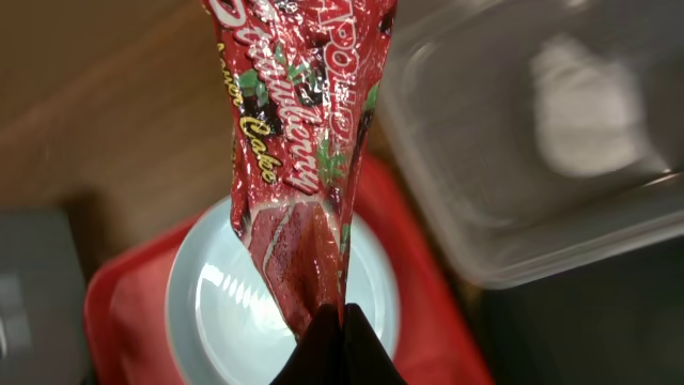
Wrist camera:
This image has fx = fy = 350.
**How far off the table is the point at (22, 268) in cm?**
4.7cm

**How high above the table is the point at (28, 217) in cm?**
3.3cm

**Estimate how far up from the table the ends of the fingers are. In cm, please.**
17.3cm

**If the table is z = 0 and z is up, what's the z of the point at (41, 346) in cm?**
4.6cm

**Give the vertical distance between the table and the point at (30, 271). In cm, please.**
4.1cm

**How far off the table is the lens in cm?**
26.8cm

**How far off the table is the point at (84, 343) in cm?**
1.6cm

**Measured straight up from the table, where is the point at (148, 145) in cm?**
0.0cm

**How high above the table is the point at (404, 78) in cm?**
0.0cm

